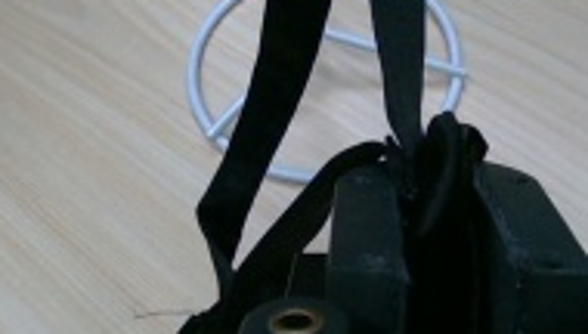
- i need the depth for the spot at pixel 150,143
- Roughly 12.9 inches
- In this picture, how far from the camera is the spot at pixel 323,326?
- Roughly 2.8 inches
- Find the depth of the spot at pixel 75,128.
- Roughly 13.3 inches
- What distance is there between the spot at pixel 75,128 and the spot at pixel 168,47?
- Roughly 2.4 inches
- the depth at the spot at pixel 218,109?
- Roughly 13.1 inches
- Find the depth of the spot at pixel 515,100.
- Roughly 12.4 inches
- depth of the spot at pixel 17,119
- Roughly 13.6 inches
